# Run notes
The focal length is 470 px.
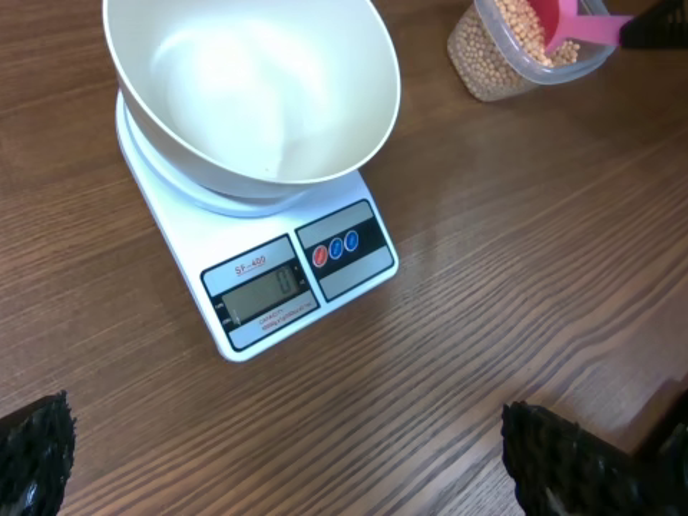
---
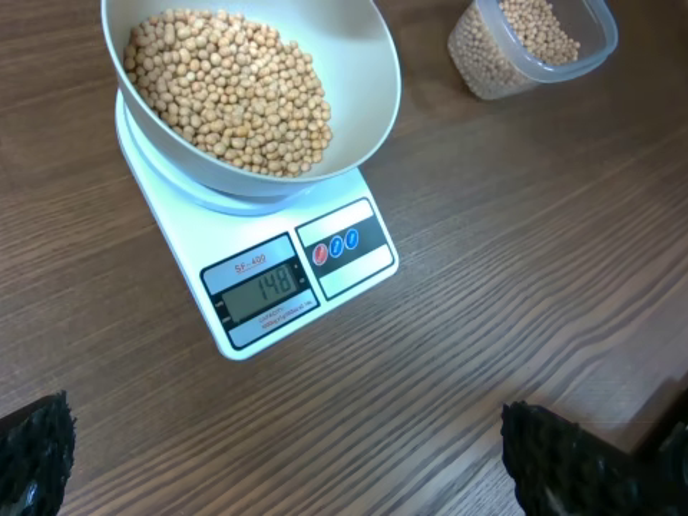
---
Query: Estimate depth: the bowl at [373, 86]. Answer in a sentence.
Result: It's 29.5 centimeters away.
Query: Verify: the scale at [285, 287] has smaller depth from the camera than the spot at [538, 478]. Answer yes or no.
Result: no
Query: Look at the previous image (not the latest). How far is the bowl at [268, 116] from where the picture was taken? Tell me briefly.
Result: 31.0 centimeters, roughly.
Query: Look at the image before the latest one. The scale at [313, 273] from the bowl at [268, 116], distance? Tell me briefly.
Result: Roughly 11.0 centimeters.
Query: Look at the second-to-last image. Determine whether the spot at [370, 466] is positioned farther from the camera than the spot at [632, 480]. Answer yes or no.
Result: yes
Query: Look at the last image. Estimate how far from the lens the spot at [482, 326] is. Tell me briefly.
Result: About 39.6 centimeters.
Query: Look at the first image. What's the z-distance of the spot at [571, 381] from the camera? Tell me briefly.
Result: Approximately 42.9 centimeters.
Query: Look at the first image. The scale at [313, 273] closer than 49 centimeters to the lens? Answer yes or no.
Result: yes
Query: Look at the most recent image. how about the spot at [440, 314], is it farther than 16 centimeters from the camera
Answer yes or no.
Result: yes
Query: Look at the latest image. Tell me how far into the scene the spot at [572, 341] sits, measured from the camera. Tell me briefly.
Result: Looks like 44.0 centimeters.
